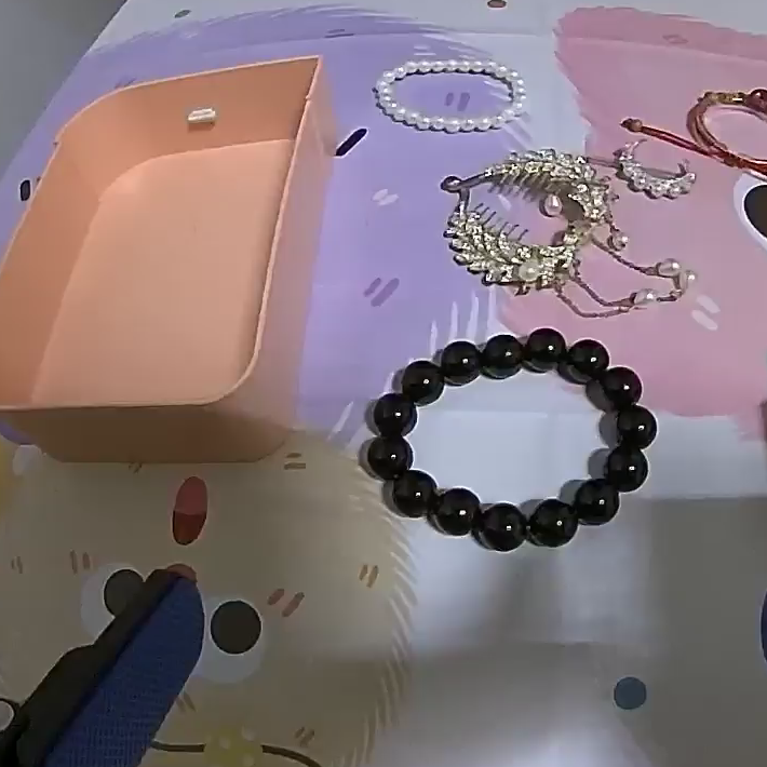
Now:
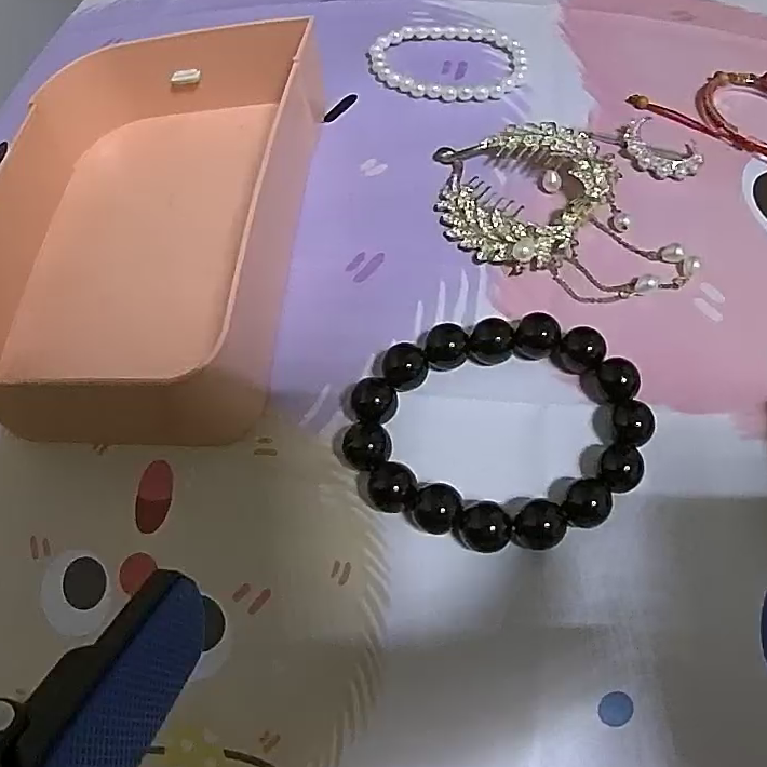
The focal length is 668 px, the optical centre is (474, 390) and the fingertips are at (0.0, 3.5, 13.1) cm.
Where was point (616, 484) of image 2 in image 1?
[622, 484]
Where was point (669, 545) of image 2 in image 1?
[673, 541]
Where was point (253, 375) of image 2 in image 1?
[281, 394]
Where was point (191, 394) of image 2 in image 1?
[223, 414]
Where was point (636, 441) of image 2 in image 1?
[640, 443]
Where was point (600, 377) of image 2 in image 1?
[604, 386]
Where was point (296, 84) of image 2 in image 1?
[310, 121]
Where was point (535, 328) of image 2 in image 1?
[542, 343]
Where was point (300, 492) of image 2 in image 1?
[329, 501]
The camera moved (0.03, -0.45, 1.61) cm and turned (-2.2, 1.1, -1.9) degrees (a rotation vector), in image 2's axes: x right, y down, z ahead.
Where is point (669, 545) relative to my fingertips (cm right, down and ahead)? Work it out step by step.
Same point in image 1: (673, 541)
Lens distortion: small
With the camera's turn undone = (673, 541) rotated by (2.2, -1.1, 1.9) degrees = (653, 520)
Disparity in y = 520 - 545 = -25 px
Pixels from centre = 520 - 390 = 130 px
Depth = (focal length * move down - pixels from centre * move ahead) / disparity = (668 * (-0.45) - 130 * 1.61) / (-25) = (-300.6 - 209.3) / (-25) = -509.9 / (-25) = 20.4 cm
Right of the camera: about 6.3 cm
Down from the camera: about 5.0 cm
Offset = (right, down, depth) - fingertips = (6.3, 5.0, 20.4) - (0.0, 3.5, 13.1) = (6.3, 1.5, 7.3) cm
Is that point where the fingertips would close? no
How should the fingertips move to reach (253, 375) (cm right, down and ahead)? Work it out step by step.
Same point in image 1: (281, 394)
Lens distortion: too large to triangulate
Depth: about 20.5 cm
Right of the camera: about -7.1 cm
Down from the camera: about -0.5 cm
Offset = (right, down, depth) - fingertips = (-7.1, -0.5, 20.5) - (0.0, 3.5, 13.1) = (-7.1, -4.0, 7.4) cm
Is that point where the fingertips would close? no
